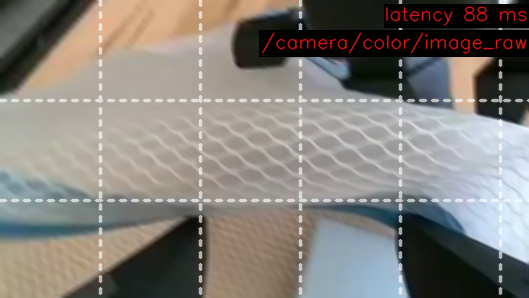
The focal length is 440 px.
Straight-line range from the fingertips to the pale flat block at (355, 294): 3.1 inches.
